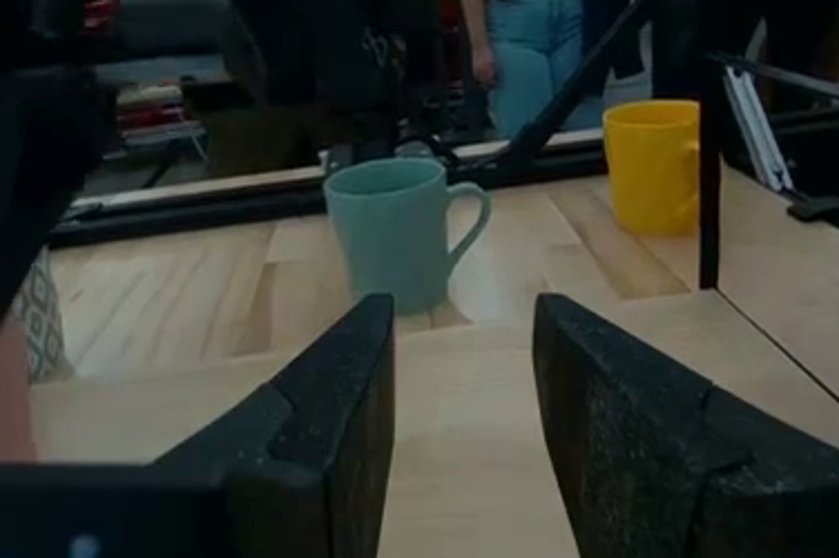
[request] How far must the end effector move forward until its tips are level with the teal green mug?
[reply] 14.9 inches
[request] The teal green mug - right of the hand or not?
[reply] no
